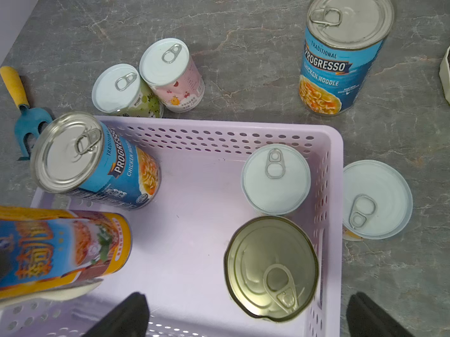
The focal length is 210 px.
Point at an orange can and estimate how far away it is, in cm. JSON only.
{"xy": [64, 247], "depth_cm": 17.9}
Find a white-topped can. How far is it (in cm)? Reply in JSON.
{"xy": [276, 175], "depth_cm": 22.9}
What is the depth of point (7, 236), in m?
0.146
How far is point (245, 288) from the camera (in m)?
0.167
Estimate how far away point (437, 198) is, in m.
0.259
